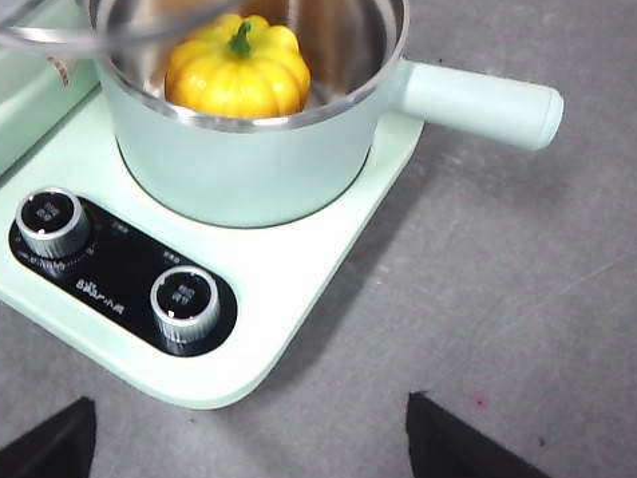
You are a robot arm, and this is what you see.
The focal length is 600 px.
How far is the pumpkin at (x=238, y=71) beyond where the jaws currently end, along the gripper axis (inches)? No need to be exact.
9

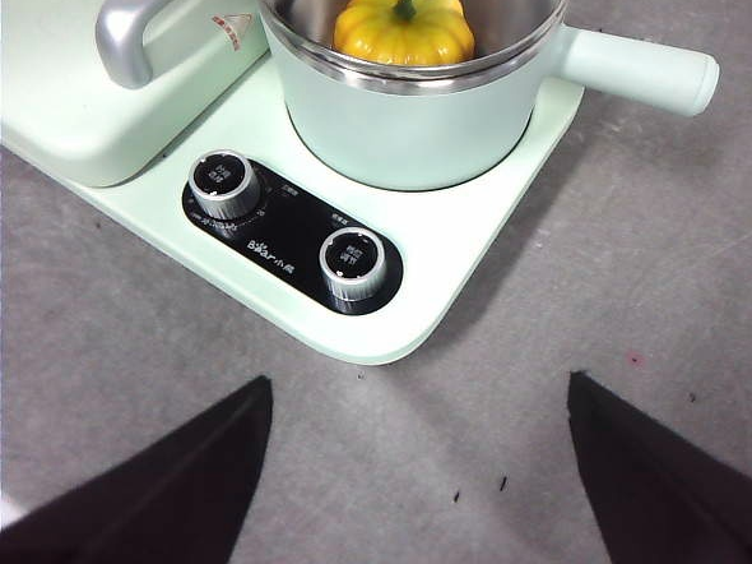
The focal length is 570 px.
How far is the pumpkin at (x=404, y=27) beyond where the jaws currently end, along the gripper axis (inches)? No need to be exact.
9

